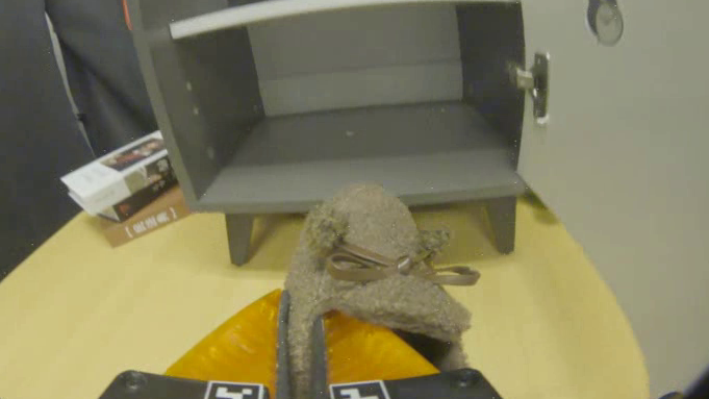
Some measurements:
Q: The pale yellow wooden floor @ x=84, y=312 or the metal hinge @ x=536, y=85, farther from camera?
A: pale yellow wooden floor
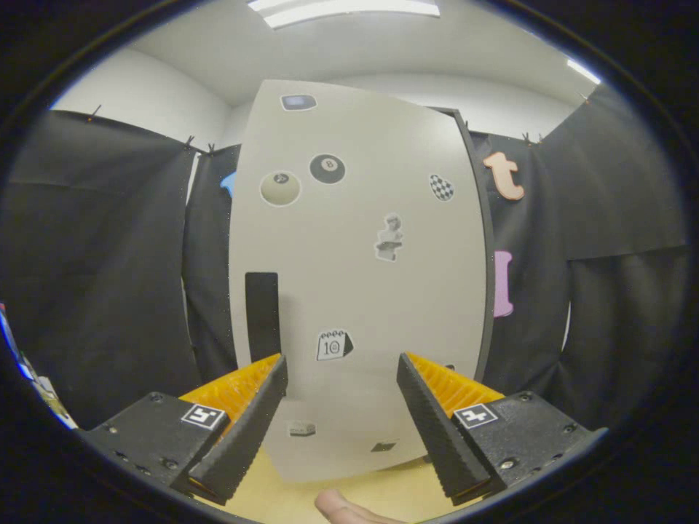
Q: The spot at x=185, y=257 or the spot at x=212, y=124, farther from camera?
A: spot at x=212, y=124
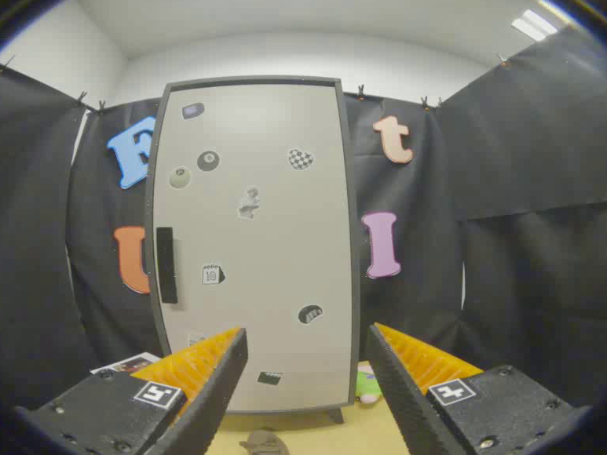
Q: The black vertical bar handle @ x=166, y=264 or the square black-and-white marker tag @ x=157, y=394, farther from camera?
A: black vertical bar handle
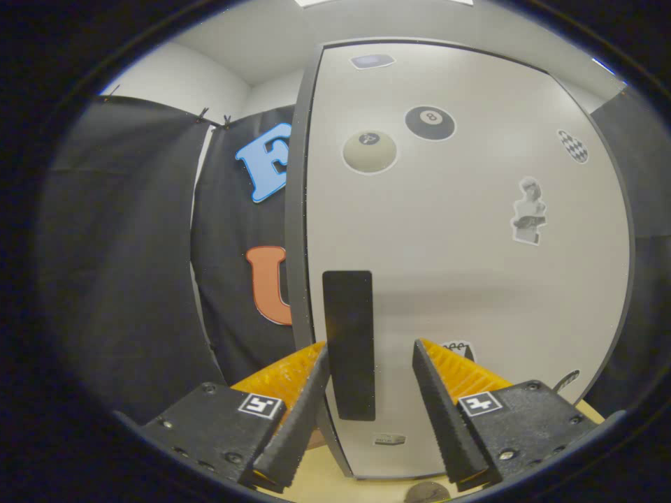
Q: The spot at x=202, y=153 or the cabinet door @ x=470, y=265, farther from camera?
A: spot at x=202, y=153
